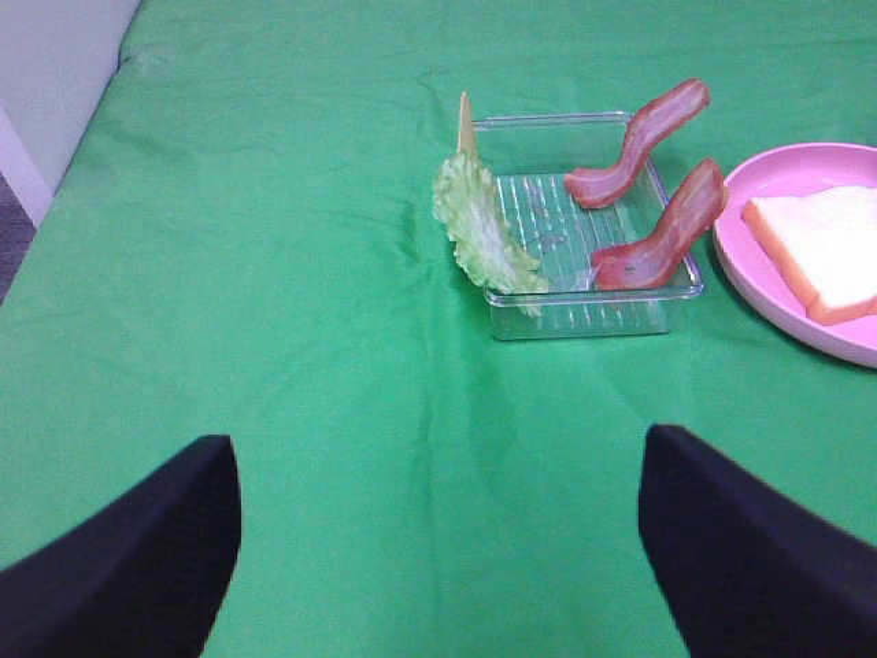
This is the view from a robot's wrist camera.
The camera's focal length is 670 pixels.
### Which horizontal direction in the image must a gripper holding the orange crust go to deliver it to the lettuce, right or left?
Left.

### Looking from the camera, should the label 'the lettuce is on the left of the orange crust' be rejected?
No.

